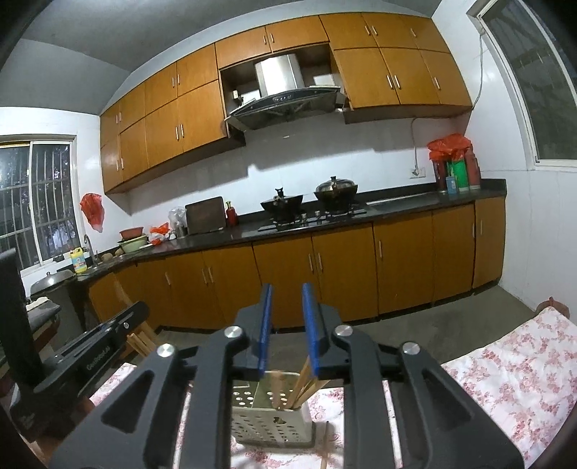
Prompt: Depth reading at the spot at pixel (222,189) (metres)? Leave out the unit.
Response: 1.98

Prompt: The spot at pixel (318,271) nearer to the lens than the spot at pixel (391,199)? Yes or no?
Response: yes

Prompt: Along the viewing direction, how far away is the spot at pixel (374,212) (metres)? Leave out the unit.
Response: 1.33

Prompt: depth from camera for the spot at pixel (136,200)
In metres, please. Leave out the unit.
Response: 2.18

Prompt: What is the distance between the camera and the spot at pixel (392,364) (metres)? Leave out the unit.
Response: 0.06

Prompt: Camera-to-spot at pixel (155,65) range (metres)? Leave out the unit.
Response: 1.46

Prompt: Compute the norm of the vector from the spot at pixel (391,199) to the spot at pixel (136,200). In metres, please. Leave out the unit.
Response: 2.72

